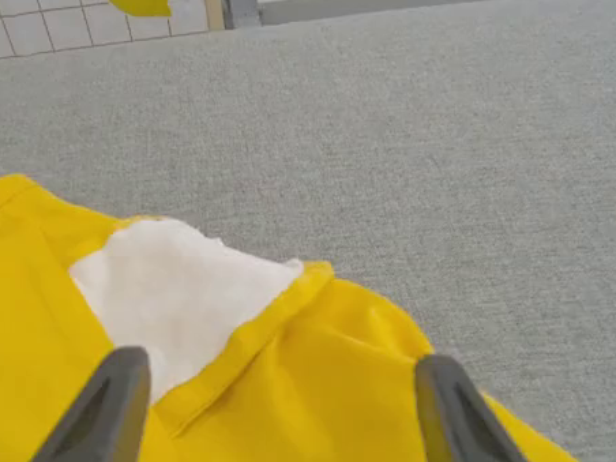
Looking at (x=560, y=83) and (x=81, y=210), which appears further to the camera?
(x=560, y=83)

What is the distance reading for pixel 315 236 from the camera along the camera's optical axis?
22.2 centimetres

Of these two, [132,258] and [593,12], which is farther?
[593,12]

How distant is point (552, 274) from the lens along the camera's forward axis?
0.685 feet

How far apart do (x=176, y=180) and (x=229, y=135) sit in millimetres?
35

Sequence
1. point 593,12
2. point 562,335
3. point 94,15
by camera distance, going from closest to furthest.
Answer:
point 562,335, point 593,12, point 94,15

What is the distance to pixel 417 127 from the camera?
0.890ft

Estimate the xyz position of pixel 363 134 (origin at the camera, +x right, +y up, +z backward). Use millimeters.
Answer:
(21, 37, -269)

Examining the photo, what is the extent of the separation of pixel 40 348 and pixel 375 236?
10.9 cm

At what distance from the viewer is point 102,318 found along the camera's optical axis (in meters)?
0.185

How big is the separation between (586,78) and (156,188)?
0.615ft

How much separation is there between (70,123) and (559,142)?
0.197 meters

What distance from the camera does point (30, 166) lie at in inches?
10.30

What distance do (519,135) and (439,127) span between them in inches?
1.17

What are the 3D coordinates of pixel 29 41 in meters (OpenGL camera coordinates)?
(-0.344, 0.234, -0.833)

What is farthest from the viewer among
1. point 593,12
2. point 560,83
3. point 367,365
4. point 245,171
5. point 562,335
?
point 593,12

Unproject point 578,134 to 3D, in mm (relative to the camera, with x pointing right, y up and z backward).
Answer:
(101, 36, -266)

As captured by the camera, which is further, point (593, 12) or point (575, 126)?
point (593, 12)

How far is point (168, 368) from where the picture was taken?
0.172 meters

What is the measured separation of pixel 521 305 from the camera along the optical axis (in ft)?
0.653

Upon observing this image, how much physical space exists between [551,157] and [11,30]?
759mm

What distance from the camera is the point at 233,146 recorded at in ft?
0.875

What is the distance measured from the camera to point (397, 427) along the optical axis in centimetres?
15.1
